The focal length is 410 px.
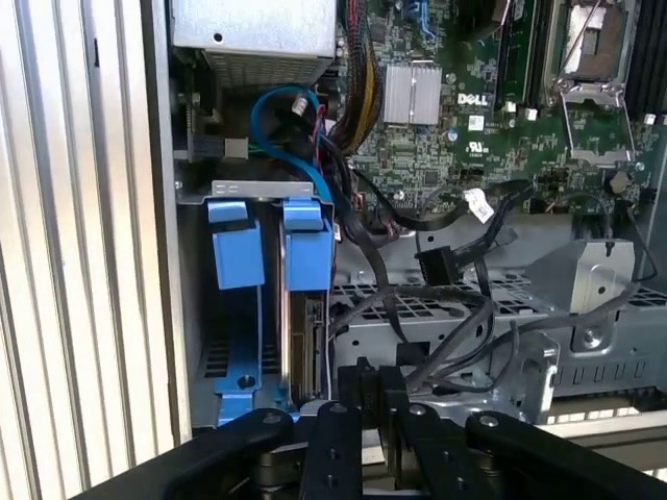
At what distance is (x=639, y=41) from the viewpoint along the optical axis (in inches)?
13.56

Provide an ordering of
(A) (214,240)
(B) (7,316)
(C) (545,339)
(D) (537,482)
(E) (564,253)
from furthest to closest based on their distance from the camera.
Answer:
(B) (7,316) → (E) (564,253) → (C) (545,339) → (A) (214,240) → (D) (537,482)

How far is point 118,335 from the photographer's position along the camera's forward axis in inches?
13.55

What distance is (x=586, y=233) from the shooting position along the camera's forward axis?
39.6 centimetres

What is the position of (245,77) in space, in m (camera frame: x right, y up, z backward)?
(-0.045, 0.090, -0.207)

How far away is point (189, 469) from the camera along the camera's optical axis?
8.9 centimetres

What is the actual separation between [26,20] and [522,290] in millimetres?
423

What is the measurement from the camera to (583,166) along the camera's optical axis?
364 mm

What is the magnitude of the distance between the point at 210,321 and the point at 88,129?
17.0 centimetres

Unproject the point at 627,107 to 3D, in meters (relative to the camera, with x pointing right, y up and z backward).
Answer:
(0.254, 0.128, -0.353)

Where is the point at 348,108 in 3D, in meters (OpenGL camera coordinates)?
(0.009, 0.088, -0.246)

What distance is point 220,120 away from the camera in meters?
0.226

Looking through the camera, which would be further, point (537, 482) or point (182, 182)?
point (182, 182)

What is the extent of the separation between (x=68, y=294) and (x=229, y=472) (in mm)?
299

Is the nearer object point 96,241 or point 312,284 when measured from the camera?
point 312,284

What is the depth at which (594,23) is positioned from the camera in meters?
0.331

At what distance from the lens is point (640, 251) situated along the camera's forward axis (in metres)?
0.392

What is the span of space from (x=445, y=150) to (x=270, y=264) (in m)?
0.204

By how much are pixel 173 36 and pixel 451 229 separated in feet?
0.883

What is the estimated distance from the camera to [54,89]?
0.294 meters

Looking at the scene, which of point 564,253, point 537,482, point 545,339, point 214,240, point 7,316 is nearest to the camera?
point 537,482

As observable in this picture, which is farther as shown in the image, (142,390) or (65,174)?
(142,390)

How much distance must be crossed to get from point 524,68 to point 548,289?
0.166 meters
